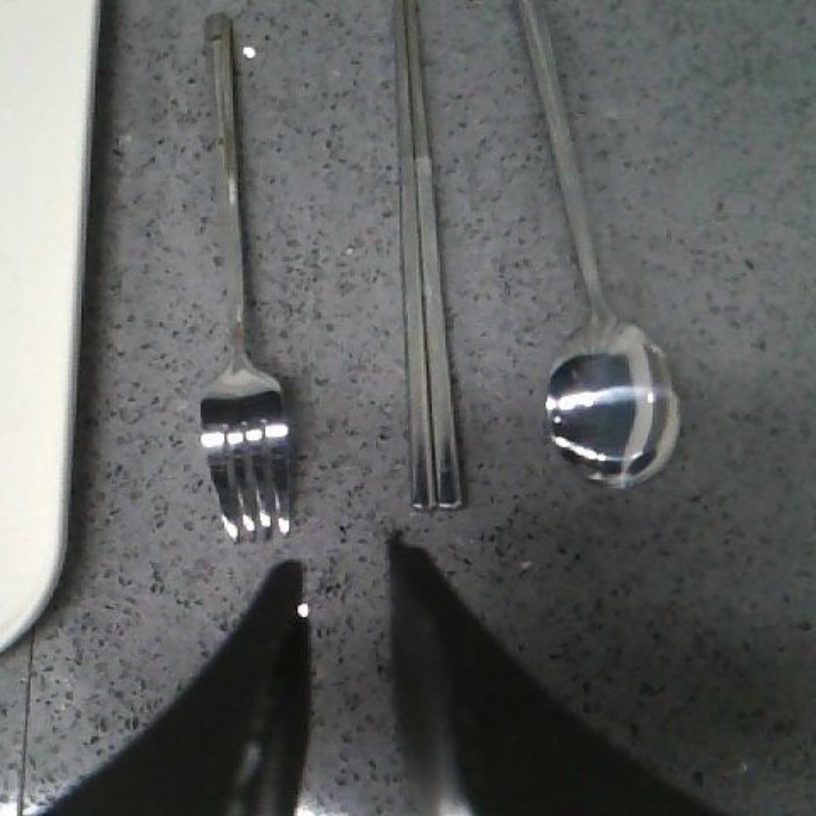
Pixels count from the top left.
Operator: If you guide a person sharing the camera's view toward the fork near column 247, row 427 by clock directions, with 12 straight ahead, is it closer to 9 o'clock or 3 o'clock?
Robot: 9 o'clock
Operator: If a spotlight sweeping sideways lit the spoon near column 612, row 410 first and then the fork near column 247, row 427, which way was it moving, right or left?
Robot: left
